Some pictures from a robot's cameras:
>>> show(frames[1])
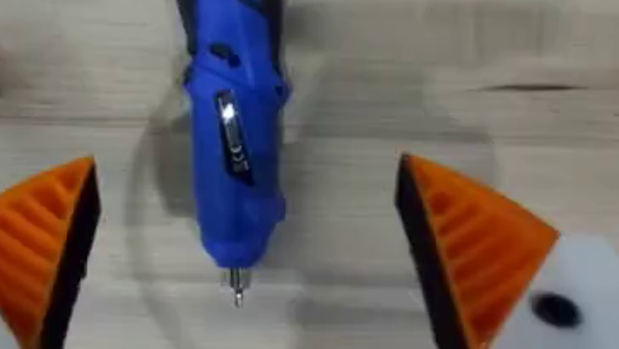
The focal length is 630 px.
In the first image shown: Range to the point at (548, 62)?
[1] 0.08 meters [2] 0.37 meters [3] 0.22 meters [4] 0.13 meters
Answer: [2] 0.37 meters
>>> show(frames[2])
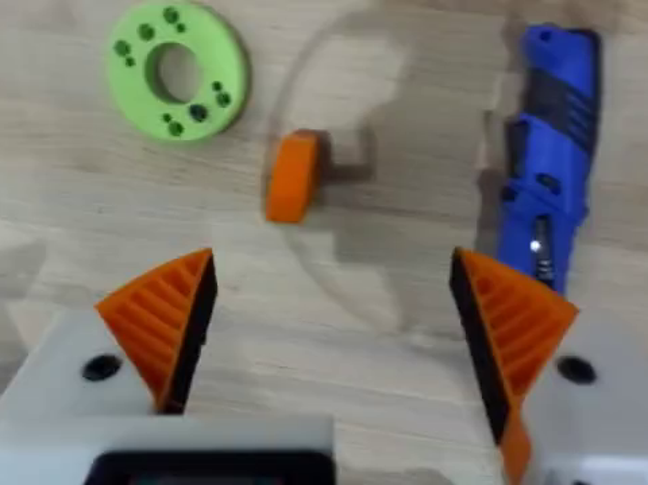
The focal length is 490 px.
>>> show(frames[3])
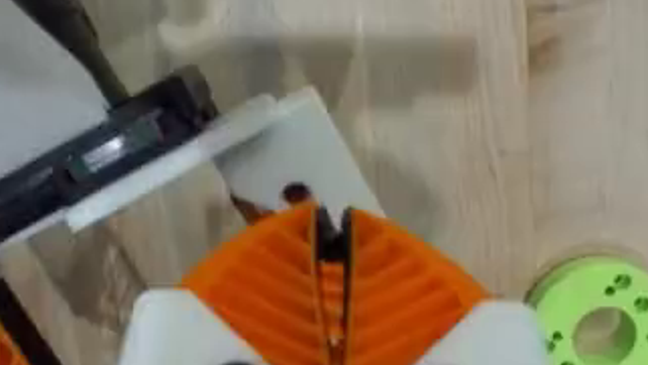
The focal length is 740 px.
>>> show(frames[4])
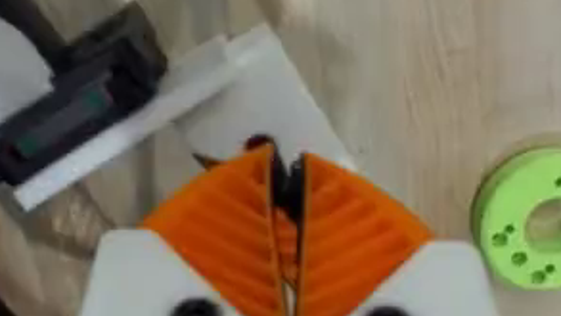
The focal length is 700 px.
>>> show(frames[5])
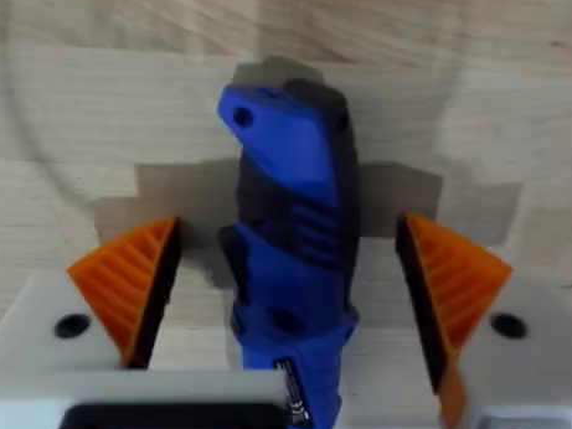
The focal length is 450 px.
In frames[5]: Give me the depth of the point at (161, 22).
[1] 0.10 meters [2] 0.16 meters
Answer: [2] 0.16 meters
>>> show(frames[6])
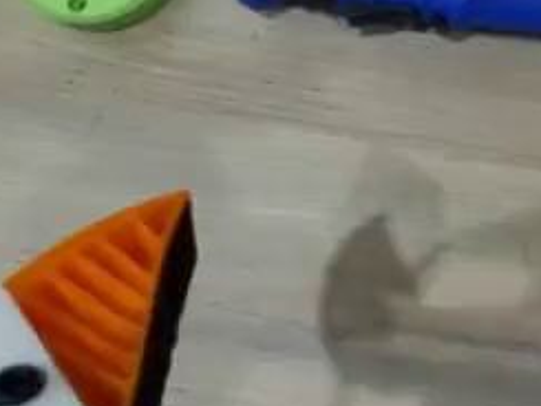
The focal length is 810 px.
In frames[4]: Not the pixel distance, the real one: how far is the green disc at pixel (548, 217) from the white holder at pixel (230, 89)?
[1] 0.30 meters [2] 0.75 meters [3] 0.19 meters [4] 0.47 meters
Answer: [1] 0.30 meters
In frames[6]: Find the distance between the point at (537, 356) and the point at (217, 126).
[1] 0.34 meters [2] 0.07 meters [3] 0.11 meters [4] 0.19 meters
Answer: [4] 0.19 meters
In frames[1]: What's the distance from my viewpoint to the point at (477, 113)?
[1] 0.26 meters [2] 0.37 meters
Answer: [2] 0.37 meters
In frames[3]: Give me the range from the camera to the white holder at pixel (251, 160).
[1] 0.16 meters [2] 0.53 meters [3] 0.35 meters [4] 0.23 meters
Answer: [4] 0.23 meters
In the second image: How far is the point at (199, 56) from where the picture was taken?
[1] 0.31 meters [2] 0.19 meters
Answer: [1] 0.31 meters
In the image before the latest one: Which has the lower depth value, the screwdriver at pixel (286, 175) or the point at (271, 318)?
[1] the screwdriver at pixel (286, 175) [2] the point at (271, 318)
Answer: [1] the screwdriver at pixel (286, 175)
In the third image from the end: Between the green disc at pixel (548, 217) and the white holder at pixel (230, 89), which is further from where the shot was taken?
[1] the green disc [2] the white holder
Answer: [1] the green disc
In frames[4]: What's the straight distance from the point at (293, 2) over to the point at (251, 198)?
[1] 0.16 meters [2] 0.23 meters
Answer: [2] 0.23 meters
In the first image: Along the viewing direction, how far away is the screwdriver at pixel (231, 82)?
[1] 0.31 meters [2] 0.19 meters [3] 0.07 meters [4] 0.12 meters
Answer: [1] 0.31 meters
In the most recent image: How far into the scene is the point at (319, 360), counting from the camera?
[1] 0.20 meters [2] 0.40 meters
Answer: [2] 0.40 meters
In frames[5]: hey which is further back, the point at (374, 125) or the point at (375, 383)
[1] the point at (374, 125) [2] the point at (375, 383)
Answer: [2] the point at (375, 383)
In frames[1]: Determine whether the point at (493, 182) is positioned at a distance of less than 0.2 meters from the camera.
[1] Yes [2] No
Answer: [2] No
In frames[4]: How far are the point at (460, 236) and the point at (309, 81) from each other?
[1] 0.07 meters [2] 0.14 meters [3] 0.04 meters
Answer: [2] 0.14 meters
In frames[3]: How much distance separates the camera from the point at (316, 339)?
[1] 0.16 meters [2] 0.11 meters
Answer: [1] 0.16 meters
